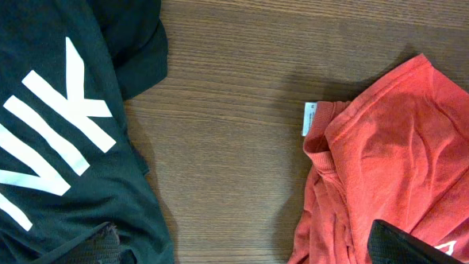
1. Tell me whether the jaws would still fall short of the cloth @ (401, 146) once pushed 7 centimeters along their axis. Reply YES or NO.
YES
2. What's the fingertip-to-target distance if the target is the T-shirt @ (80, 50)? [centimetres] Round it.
~21 centimeters
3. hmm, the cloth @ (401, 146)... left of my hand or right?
Right
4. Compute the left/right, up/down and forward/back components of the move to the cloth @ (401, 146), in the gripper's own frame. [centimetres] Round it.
Right: 15 centimeters, then down: 4 centimeters, then forward: 14 centimeters
